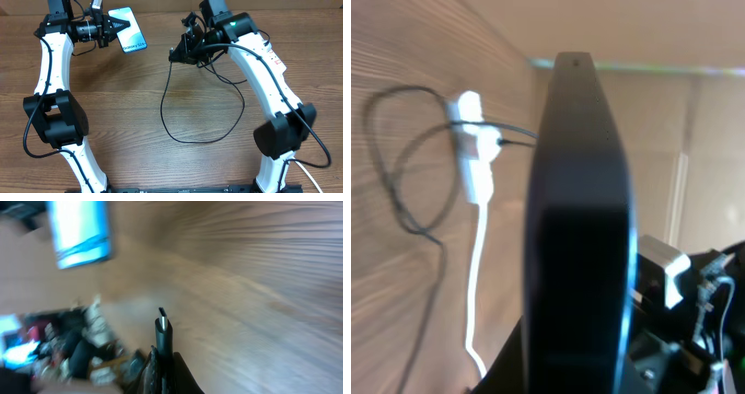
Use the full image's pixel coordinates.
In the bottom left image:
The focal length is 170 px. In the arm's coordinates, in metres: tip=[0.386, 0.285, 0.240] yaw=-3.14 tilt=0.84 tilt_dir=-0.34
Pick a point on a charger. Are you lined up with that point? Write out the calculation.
Charger: pixel (165, 337)
Going straight down, the gripper lands at: (288, 300)
Error right in the picture ≈ 0.005 m, ignoring height (the point only appears left of the landing spot because of the viewpoint)
Error up in the picture ≈ 0.017 m, ignoring height (the point only appears below the landing spot because of the viewpoint)
Picture right, in the arm's axes = (cos(yaw), sin(yaw)) = (cos(-3.14), sin(-3.14)) = (-1.000, -0.002)
Picture up, in the arm's axes = (-sin(yaw), cos(yaw)) = (0.002, -1.000)
Move = error right * picture right + error up * picture up = 0.005 * (-1.000, -0.002) + 0.017 * (0.002, -1.000) = (-0.005, -0.017) m
New position = tip + move = (0.386, 0.285) + (-0.005, -0.017) = (0.381, 0.268) m
Distance to move = sqrt((-0.005)^2 + (-0.017)^2) = 0.018 m
Lined up (within 0.02 m)? 0.018 < 0.02, so yes
